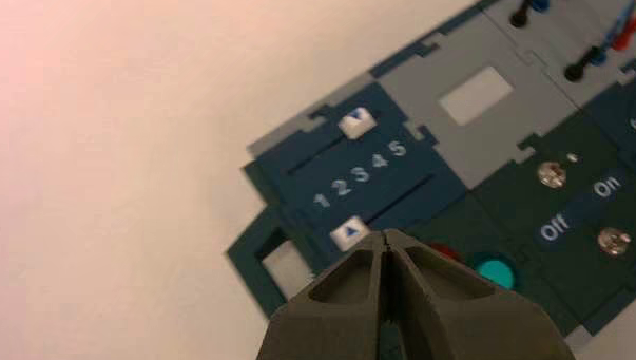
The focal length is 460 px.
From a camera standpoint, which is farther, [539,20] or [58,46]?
[58,46]

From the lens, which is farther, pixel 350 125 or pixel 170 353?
pixel 170 353

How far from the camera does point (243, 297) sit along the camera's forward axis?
33.5 centimetres

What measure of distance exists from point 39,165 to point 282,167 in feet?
0.724

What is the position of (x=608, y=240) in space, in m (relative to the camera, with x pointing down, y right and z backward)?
(0.037, 0.178, -0.266)

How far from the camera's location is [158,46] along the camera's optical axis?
41.5 cm

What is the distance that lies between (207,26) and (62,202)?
0.626 ft

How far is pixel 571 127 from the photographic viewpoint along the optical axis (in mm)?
290

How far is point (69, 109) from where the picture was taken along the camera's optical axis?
1.316 ft

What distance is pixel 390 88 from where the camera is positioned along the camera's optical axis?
309mm

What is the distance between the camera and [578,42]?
0.309m

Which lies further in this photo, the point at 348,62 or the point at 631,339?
the point at 348,62

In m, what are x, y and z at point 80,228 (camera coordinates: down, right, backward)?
(0.037, -0.181, -0.365)

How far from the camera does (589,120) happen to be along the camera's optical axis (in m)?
0.290

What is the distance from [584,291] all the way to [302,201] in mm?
178

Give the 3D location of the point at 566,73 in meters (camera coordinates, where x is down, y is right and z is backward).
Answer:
(-0.074, 0.172, -0.300)

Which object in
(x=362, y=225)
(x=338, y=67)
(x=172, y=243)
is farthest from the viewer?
(x=338, y=67)

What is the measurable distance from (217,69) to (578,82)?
0.287m

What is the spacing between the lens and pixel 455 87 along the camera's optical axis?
0.307m

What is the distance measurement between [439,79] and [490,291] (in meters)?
0.245

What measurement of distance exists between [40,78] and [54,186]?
0.105 m

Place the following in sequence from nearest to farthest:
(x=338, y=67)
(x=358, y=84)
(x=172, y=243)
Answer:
(x=358, y=84) → (x=172, y=243) → (x=338, y=67)

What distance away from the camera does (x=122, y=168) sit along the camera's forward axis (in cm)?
37.9
